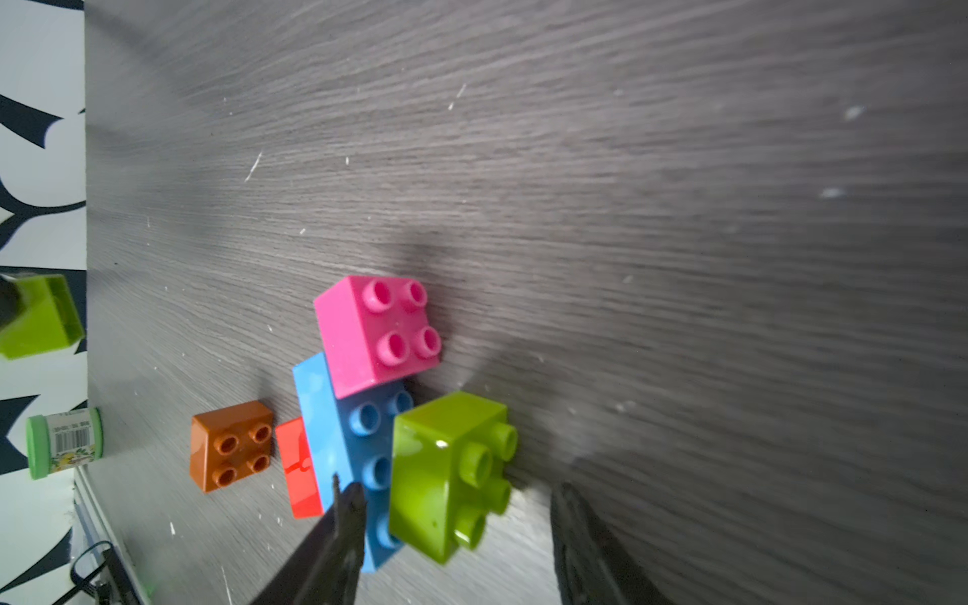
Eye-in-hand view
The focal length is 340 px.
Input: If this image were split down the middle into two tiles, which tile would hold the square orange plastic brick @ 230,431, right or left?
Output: left
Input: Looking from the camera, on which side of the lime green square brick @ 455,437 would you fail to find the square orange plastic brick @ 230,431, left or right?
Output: right
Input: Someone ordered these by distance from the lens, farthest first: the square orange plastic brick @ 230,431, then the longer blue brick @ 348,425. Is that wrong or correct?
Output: correct
